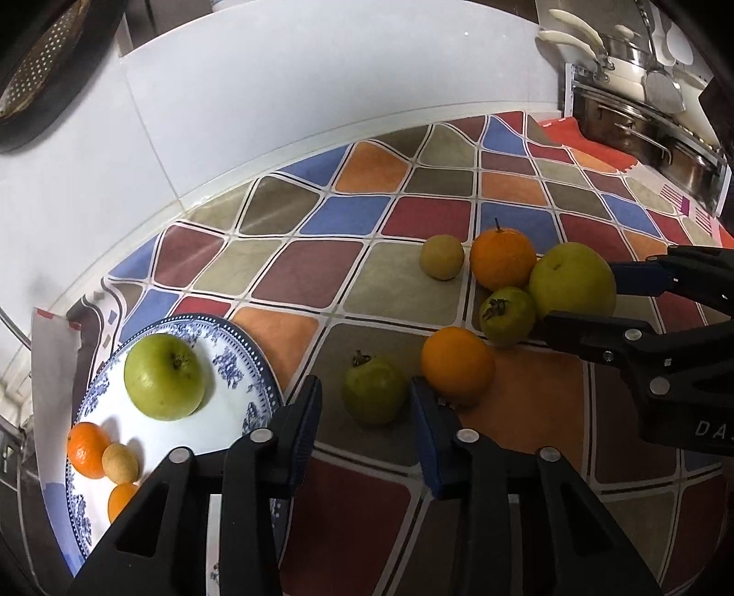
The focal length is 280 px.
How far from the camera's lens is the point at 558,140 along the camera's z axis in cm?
33.3

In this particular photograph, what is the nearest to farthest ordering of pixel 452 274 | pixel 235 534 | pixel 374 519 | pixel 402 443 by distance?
pixel 235 534
pixel 374 519
pixel 402 443
pixel 452 274

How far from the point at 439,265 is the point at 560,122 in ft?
1.781

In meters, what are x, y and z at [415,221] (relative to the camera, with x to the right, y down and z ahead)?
(0.043, -0.074, 0.221)

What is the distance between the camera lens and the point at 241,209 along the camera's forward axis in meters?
0.252

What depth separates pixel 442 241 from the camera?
0.528 ft

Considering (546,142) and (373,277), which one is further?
(546,142)

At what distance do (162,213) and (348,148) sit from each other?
0.707ft

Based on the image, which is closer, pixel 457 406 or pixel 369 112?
pixel 457 406

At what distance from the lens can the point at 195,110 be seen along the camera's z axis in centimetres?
18.7

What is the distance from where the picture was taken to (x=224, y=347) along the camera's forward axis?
6.05 inches

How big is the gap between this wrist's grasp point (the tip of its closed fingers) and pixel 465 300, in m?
0.079

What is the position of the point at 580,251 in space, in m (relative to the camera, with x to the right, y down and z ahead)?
(0.107, -0.030, 0.106)

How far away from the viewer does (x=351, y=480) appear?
0.106 meters

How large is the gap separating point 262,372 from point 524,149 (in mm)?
435

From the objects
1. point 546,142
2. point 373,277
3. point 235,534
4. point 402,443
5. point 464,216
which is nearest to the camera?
point 235,534

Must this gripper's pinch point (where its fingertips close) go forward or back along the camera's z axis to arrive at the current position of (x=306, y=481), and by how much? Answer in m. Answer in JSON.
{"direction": "back", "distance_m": 0.022}

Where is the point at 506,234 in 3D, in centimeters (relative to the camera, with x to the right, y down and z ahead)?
(8.1, -4.4, 14.0)

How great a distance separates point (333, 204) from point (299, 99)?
5.11 inches

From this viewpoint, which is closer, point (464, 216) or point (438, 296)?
point (438, 296)

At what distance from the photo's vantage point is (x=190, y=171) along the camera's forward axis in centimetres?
22.6

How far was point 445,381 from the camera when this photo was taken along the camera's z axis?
0.349 feet

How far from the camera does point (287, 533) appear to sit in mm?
82

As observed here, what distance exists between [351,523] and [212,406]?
0.097 m

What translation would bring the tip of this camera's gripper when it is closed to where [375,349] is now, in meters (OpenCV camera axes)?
(0.007, -0.015, 0.018)

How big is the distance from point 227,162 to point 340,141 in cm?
12.9

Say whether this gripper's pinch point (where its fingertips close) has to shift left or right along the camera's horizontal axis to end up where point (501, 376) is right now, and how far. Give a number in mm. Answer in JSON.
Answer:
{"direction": "right", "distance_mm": 68}
